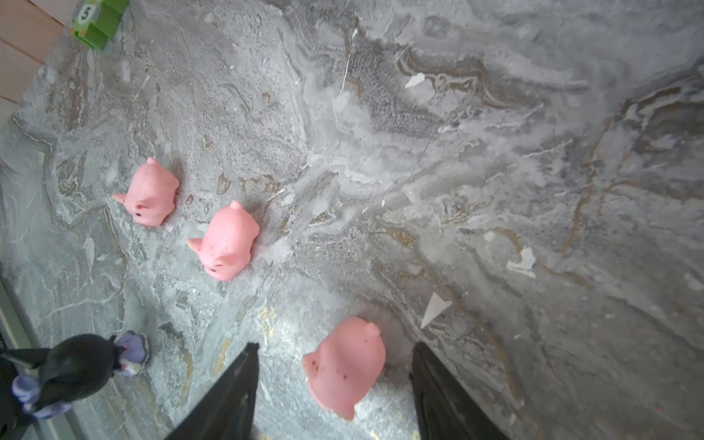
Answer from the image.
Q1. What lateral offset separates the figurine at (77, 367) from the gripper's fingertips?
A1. 15.2 centimetres left, more or less.

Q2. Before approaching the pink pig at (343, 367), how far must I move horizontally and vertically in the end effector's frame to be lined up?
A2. In the gripper's own frame, pointing the fingers straight at the pink pig at (343, 367) calls for a shift of 0.2 centimetres right and 2.4 centimetres down.

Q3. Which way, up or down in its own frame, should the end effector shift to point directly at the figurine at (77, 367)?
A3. To aim directly at the figurine at (77, 367), the end effector must shift, in its own frame, down.

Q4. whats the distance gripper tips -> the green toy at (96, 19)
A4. The fingertips are 42.7 centimetres from the green toy at (96, 19).

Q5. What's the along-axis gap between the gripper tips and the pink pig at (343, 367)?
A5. 1.2 centimetres from the fingertips.

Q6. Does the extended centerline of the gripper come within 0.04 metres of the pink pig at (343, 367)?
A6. yes

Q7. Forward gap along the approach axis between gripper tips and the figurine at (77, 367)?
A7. Roughly 2.7 centimetres.

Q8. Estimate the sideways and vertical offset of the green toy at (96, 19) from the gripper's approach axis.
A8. The in-plane displacement from the gripper axis to the green toy at (96, 19) amounts to 28.1 centimetres left and 15.2 centimetres up.

